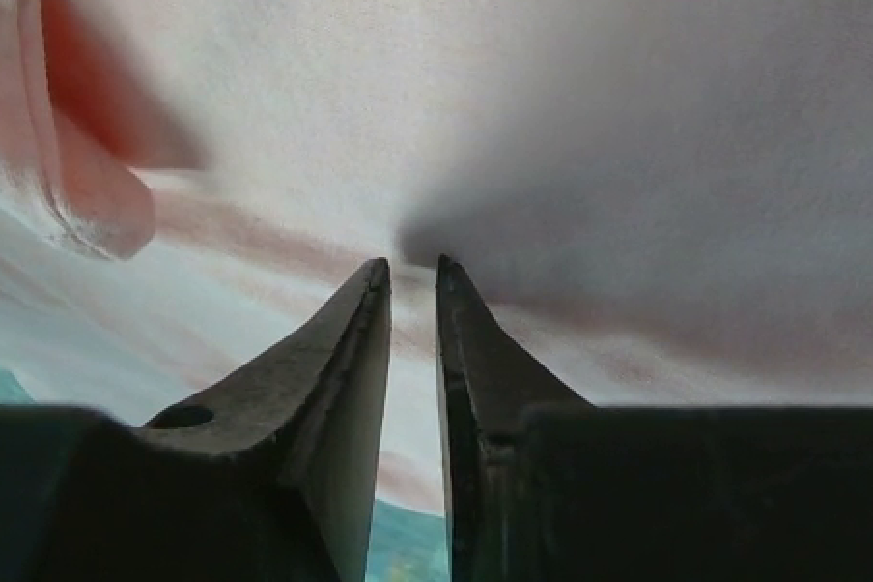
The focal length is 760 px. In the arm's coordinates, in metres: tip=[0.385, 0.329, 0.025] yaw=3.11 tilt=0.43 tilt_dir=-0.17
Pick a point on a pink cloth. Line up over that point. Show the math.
Pink cloth: pixel (640, 18)
Spot straight below the gripper: (420, 263)
Gap right in the picture ≈ 0.032 m
Gap up in the picture ≈ 0.066 m
Picture right, in the arm's axes = (cos(yaw), sin(yaw)) = (cos(3.11), sin(3.11)) = (-1.000, 0.032)
Picture up, in the arm's axes = (-sin(yaw), cos(yaw)) = (-0.032, -1.000)
Move = gap right × picture right + gap up × picture up = 0.032 × (-1.000, 0.032) + 0.066 × (-0.032, -1.000) = (-0.034, -0.065) m
Goal = tip + move = (0.385, 0.329) + (-0.034, -0.065) = (0.351, 0.264) m
Distance to move = √((-0.034)² + (-0.065)²) = 0.073 m
Lined up before the move (within 0.02 m)? 0.073 ≥ 0.02, so no
